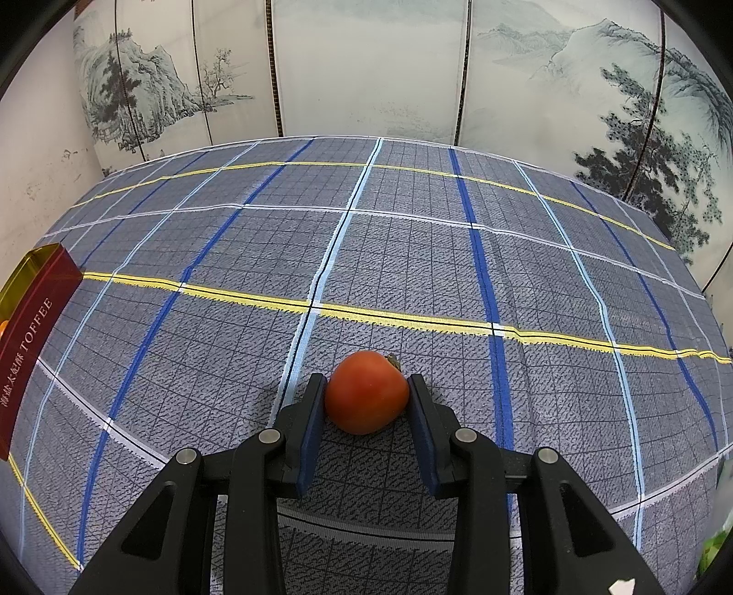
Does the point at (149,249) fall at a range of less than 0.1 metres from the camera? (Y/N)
N
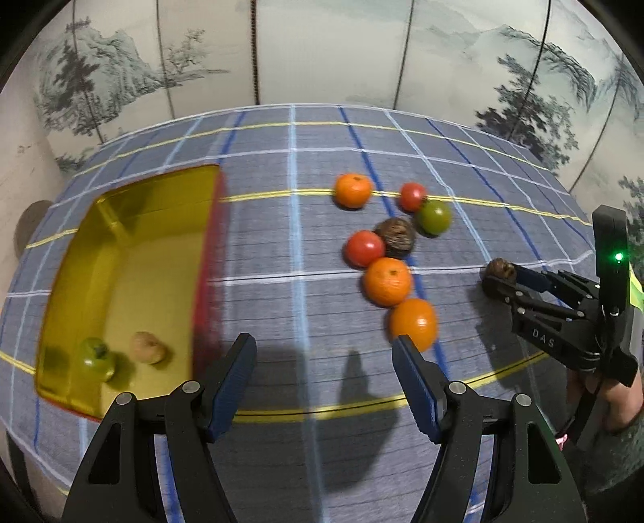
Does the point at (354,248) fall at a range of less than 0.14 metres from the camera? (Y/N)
N
